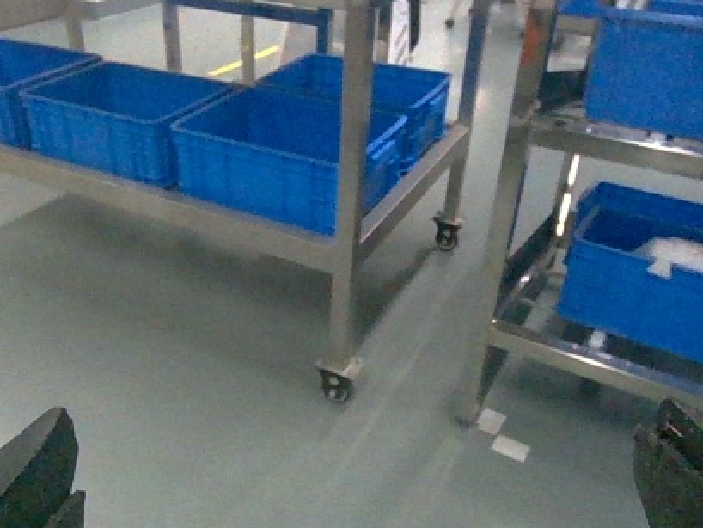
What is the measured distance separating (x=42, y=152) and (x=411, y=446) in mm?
1135

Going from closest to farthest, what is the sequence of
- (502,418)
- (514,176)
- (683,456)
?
(683,456)
(514,176)
(502,418)

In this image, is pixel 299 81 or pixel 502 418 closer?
pixel 502 418

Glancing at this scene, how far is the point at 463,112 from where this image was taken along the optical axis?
1.945 metres

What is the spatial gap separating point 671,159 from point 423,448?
740mm

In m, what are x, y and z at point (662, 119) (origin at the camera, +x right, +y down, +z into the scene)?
(0.489, -0.228, 1.126)

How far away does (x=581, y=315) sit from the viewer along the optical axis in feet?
4.585

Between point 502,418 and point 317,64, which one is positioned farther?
point 317,64

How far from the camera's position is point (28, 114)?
5.389 ft

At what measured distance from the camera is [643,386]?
1276mm

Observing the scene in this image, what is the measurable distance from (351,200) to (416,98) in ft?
2.240

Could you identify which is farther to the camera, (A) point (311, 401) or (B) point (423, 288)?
(B) point (423, 288)

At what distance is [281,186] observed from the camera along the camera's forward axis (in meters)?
1.406

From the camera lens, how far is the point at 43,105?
160.2 centimetres

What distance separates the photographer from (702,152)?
109.0cm

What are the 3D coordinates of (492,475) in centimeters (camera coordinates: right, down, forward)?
(27.9, 42.2, 140.8)

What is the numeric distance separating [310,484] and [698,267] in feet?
2.699

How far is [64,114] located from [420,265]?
1.057 meters

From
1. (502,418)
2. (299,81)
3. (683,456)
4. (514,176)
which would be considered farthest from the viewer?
(299,81)

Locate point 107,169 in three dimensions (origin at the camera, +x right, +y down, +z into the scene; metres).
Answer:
(-0.577, -0.224, 1.607)

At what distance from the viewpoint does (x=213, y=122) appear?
1.628 m

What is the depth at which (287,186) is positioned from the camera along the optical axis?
139.9 cm

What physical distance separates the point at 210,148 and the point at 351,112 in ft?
1.248
